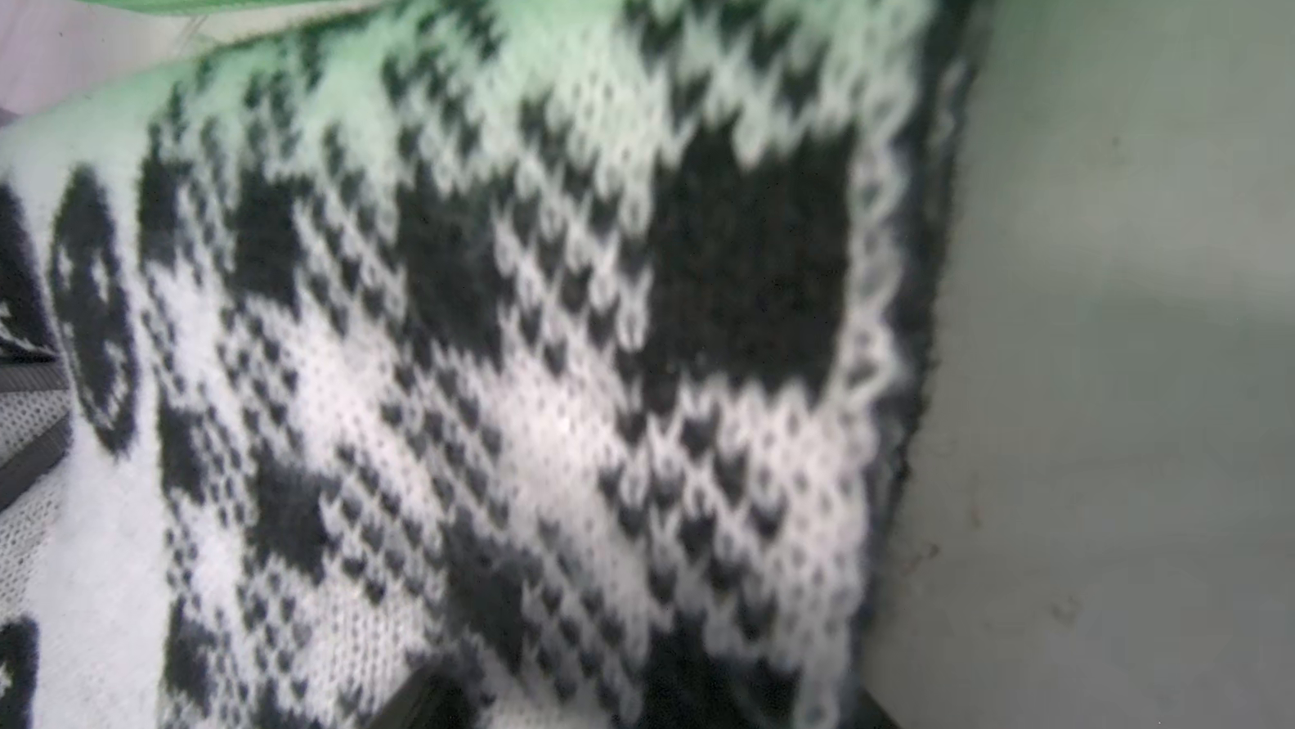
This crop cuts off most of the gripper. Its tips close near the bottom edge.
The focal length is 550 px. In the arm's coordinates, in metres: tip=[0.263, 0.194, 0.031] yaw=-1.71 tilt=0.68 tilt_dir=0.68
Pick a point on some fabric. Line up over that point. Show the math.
Fabric: at (470, 276)
Spot straight below the gripper: (625, 701)
Gap right in the image: about -0.006 m
Gap up in the image: about 0.065 m
Image right, in the arm's axes = (cos(yaw), sin(yaw)) = (cos(-1.71), sin(-1.71)) = (-0.139, -0.990)
Image up, in the arm's axes = (-sin(yaw), cos(yaw)) = (0.990, -0.139)
Move = gap right * image right + gap up * image up = -0.006 * (-0.139, -0.990) + 0.065 * (0.990, -0.139) = (0.065, -0.003) m
New position = tip + move = (0.263, 0.194) + (0.065, -0.003) = (0.328, 0.191) m
Distance to move = sqrt(0.065^2 + (-0.003)^2) = 0.065 m
Already lined up (within 0.02 m)? 0.065 >= 0.02, so no
